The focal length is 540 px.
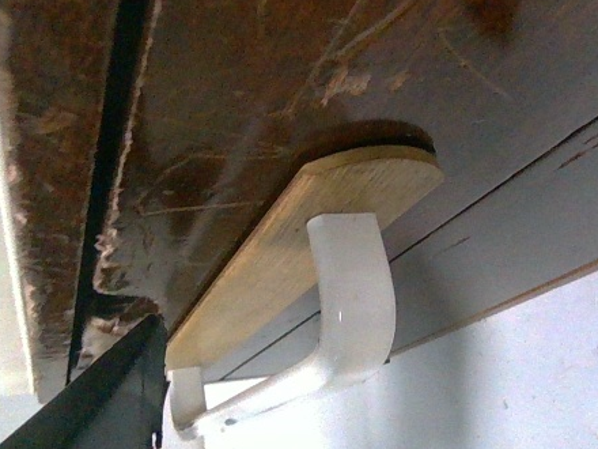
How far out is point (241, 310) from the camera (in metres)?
0.16

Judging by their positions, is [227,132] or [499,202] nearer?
[227,132]

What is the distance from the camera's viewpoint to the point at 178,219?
99mm

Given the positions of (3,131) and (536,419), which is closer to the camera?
(3,131)

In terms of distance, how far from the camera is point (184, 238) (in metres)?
0.11

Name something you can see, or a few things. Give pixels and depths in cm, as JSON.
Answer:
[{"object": "handle", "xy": [354, 300], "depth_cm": 9.4}]

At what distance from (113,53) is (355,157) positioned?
39 millimetres

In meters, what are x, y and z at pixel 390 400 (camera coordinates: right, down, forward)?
(0.061, 0.117, 0.364)

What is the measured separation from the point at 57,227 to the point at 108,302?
50 mm

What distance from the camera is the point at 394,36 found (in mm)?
63

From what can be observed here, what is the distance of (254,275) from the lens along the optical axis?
0.423ft

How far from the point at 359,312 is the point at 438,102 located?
0.04 meters

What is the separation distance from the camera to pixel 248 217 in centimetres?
10.2

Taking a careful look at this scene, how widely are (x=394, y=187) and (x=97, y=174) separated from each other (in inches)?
1.91

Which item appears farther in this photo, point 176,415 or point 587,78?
point 176,415

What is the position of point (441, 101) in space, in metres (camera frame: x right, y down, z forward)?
(0.021, -0.018, 0.078)

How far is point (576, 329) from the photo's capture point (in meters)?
0.23

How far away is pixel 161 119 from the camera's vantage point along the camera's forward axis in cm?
7.0
